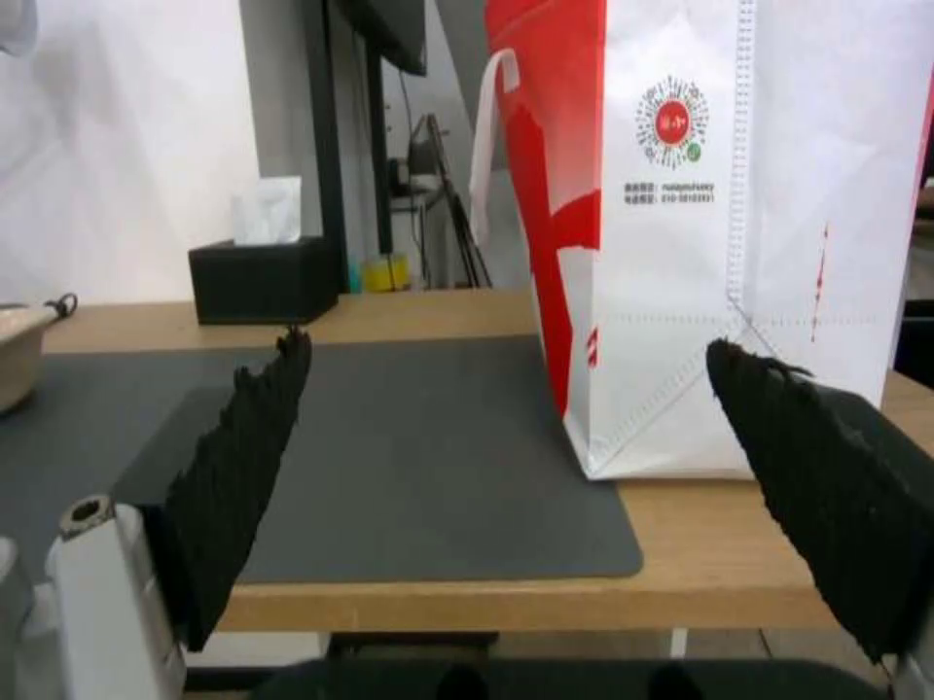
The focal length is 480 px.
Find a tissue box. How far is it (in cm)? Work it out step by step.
Location: (287, 283)
Endpoints: (193, 284), (337, 279)
Apparent size = √((337 − 193)² + (284 − 279)²) = 144 px
Real size ≈ 23.2 cm
Depth = focal length × real size / apparent size = 480 × 23.2 / 144 = 77.3 cm
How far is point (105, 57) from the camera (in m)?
0.870
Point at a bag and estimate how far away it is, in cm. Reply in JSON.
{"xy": [715, 157], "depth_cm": 31.5}
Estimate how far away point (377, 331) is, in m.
0.717
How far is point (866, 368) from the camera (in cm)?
32.7
